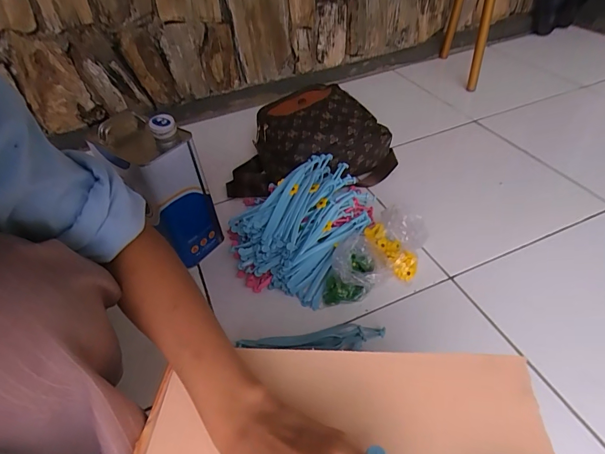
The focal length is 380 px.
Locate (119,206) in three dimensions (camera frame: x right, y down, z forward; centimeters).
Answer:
(-14.3, -1.6, 29.6)

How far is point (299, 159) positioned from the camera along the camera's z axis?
744 millimetres

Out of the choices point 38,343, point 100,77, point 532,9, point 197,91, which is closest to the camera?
point 38,343

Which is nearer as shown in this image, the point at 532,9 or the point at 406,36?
the point at 406,36

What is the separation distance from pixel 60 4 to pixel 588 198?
4.282 ft

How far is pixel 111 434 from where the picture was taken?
25.1 centimetres

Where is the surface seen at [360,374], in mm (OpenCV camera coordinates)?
(47, 118, 302)

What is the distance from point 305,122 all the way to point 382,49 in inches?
21.61

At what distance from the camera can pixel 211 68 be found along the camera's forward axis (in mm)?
1021

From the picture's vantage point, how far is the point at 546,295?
77.2 cm

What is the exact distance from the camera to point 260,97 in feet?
3.572

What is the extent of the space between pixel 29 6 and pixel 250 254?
721 mm

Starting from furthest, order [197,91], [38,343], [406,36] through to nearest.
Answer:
[406,36] > [197,91] > [38,343]

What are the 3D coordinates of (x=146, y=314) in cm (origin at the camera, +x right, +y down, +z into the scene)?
(-12.2, 6.8, 29.5)

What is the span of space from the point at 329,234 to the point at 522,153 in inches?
23.29

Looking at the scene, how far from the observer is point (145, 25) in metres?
0.901

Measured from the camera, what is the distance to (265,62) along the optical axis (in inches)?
41.44

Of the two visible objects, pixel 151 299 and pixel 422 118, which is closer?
pixel 151 299

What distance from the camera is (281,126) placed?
776mm

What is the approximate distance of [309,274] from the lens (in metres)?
0.658

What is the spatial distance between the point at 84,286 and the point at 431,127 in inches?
46.54

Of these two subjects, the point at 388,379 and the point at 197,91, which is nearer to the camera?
the point at 388,379

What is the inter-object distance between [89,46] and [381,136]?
708 millimetres
